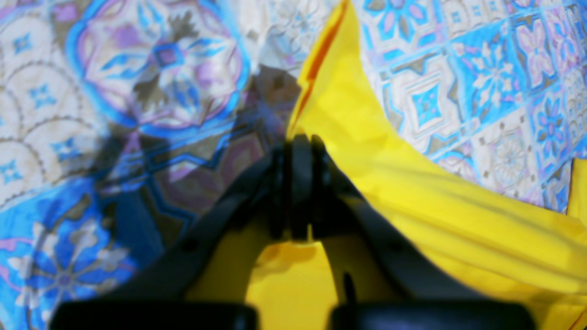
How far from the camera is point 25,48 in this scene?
0.121m

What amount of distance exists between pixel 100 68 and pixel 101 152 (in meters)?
0.045

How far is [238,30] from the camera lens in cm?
15.5

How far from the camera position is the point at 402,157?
0.626 ft

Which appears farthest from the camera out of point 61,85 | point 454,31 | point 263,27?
point 454,31

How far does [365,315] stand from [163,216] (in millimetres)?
141

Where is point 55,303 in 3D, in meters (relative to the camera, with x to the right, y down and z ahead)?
(-0.129, 0.072, 0.129)

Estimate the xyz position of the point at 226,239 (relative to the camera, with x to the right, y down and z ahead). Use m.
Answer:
(-0.020, 0.020, 0.070)

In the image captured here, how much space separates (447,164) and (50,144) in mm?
283

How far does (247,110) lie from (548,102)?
33.1 centimetres

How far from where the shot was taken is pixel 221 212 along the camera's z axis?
0.252 ft

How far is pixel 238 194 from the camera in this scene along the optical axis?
0.086m

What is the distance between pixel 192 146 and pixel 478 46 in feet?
0.881

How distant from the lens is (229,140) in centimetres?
15.8

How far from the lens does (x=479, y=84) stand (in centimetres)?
23.6

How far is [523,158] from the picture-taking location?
0.853 ft

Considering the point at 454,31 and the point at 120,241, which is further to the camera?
the point at 454,31

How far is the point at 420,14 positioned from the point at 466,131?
112 mm

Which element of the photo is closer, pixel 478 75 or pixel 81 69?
pixel 81 69

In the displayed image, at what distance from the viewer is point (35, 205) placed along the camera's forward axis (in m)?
0.126

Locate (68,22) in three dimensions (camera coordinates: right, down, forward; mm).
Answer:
(-119, -75, 126)

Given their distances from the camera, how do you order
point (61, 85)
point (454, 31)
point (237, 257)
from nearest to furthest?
1. point (237, 257)
2. point (61, 85)
3. point (454, 31)

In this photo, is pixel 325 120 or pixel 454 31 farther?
pixel 454 31
